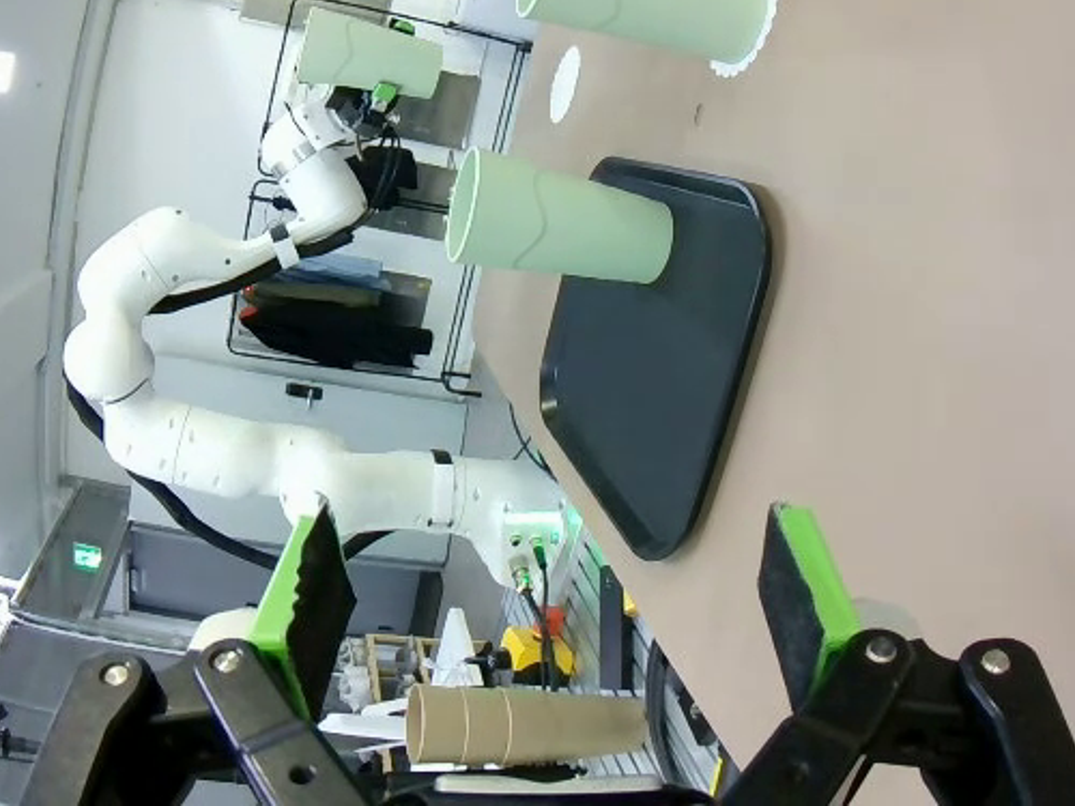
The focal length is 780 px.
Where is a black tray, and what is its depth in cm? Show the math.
Location: (674, 398)
Edge pixels: (608, 515), (696, 173)
Size in the image = sqrt((696 - 608)^2 + (515 - 173)^2) = 353 px
True size ≈ 26.5 cm
Depth = focal length * true size / size in the image = 780 * 26.5 / 353 = 58.6 cm
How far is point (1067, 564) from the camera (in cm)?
22.9
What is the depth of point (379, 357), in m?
4.260
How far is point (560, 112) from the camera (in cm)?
91.8
